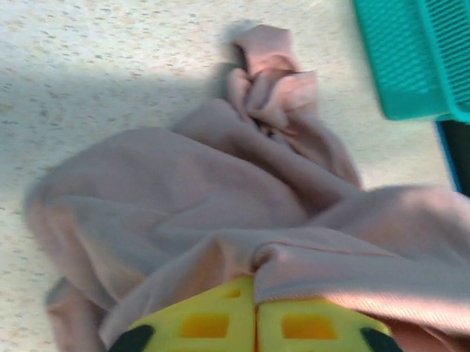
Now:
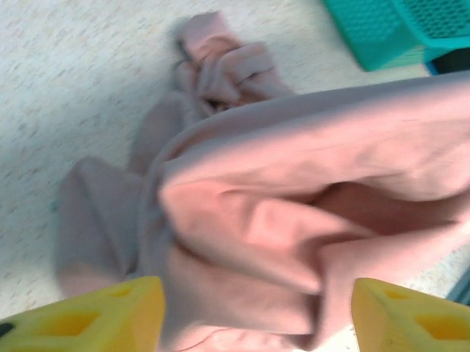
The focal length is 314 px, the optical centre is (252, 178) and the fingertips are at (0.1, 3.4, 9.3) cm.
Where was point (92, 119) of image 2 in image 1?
[122, 119]
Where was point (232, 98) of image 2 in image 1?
[281, 124]
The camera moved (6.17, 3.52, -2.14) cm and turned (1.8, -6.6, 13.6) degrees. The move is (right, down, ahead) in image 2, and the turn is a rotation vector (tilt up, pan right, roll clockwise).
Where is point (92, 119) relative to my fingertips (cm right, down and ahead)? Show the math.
Same point in image 1: (122, 119)
Lens distortion: small
Corrected for the turn = (122, 119) rotated by (-1.8, 6.6, -13.6) degrees = (154, 158)
Shift in x = 154 − 92 = 62 px
Pixels from centre = 154 − 252 = -98 px
Depth = (focal length × move right − pixels from centre × move ahead) ÷ shift = (314 × 6.17 − (-98) × (-2.14)) ÷ 62 = (1937.38 − 209.72) ÷ 62 = 1727.66 ÷ 62 = 27.9 cm
Right of the camera = (x − centre x) × depth ÷ focal length = (92 − 252) × 27.9 ÷ 314 = -14.2 cm
Down from the camera = (y − centre y) × depth ÷ focal length = (119 − 178) × 27.9 ÷ 314 = -5.2 cm
From the fingertips = (right, down, depth) − fingertips = (-14.2, -5.2, 27.9) − (0.1, 3.4, 9.3) = (-14.3, -8.6, 18.6) cm
Between the fingers? no
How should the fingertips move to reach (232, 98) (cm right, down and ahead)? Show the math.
Same point in image 1: (281, 124)
Lens distortion: small
Corrected for the turn = (281, 124) rotated by (-1.8, 6.6, -13.6) degrees = (305, 124)
Shift in x = 305 − 232 = 73 px
Pixels from centre = 305 − 252 = 53 px
Depth = (focal length × move right − pixels from centre × move ahead) ÷ shift = (314 × 6.17 − 53 × (-2.14)) ÷ 73 = (1937.38 − (-113.42)) ÷ 73 = 2050.8 ÷ 73 = 28.1 cm
Right of the camera = (x − centre x) × depth ÷ focal length = (232 − 252) × 28.1 ÷ 314 = -1.8 cm
Down from the camera = (y − centre y) × depth ÷ focal length = (98 − 178) × 28.1 ÷ 314 = -7.2 cm
From the fingertips = (right, down, depth) − fingertips = (-1.8, -7.2, 28.1) − (0.1, 3.4, 9.3) = (-1.9, -10.6, 18.8) cm
Between the fingers? no
